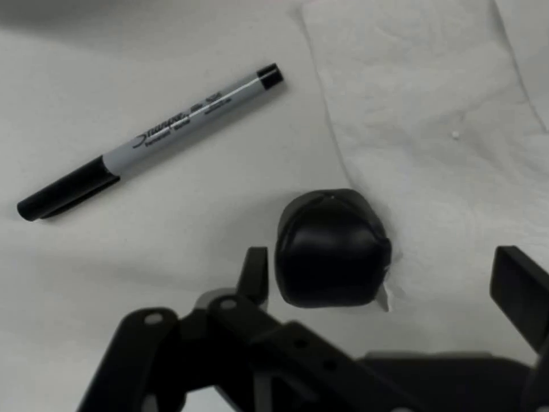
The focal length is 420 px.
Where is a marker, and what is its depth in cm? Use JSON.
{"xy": [96, 176], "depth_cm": 19.5}
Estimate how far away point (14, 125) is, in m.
0.188
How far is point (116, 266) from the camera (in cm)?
22.2
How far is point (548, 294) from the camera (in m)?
0.126
